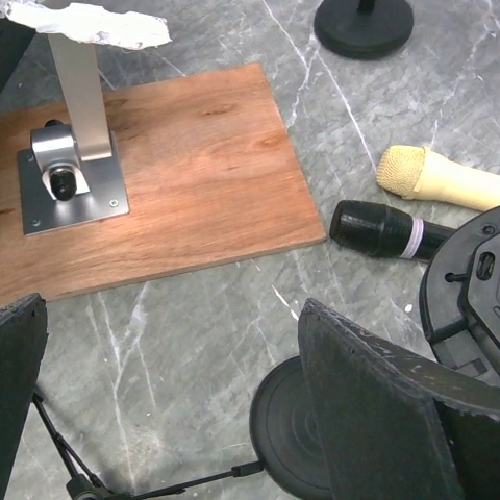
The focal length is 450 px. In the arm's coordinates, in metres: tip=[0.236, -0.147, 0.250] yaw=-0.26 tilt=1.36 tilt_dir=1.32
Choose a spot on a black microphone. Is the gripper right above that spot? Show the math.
Black microphone: pixel (374, 228)
Where the gripper would land: (193, 408)
Offset right in the picture ≈ 0.153 m
Offset up in the picture ≈ 0.139 m
Picture right, in the arm's axes = (cos(yaw), sin(yaw)) = (cos(-0.26), sin(-0.26)) = (0.966, -0.257)
Picture up, in the arm's axes = (-sin(yaw), cos(yaw)) = (0.257, 0.966)
Move = offset right × picture right + offset up × picture up = 0.153 × (0.966, -0.257) + 0.139 × (0.257, 0.966) = (0.184, 0.095) m
Target = tip + move = (0.236, -0.147) + (0.184, 0.095) = (0.420, -0.052) m
Length of the move = √(0.184² + 0.095²) = 0.207 m
Lined up (within 0.02 m)? 0.207 ≥ 0.02, so no
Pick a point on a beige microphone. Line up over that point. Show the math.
Beige microphone: pixel (417, 174)
Where the gripper would land: (193, 408)
Offset right in the picture ≈ 0.198 m
Offset up in the picture ≈ 0.190 m
Picture right, in the arm's axes = (cos(yaw), sin(yaw)) = (cos(-0.26), sin(-0.26)) = (0.966, -0.257)
Picture up, in the arm's axes = (-sin(yaw), cos(yaw)) = (0.257, 0.966)
Move = offset right × picture right + offset up × picture up = 0.198 × (0.966, -0.257) + 0.190 × (0.257, 0.966) = (0.240, 0.133) m
Target = tip + move = (0.236, -0.147) + (0.240, 0.133) = (0.476, -0.014) m
Length of the move = √(0.240² + 0.133²) = 0.274 m
Lined up to begin with (within 0.02 m)? 0.274 ≥ 0.02, so no
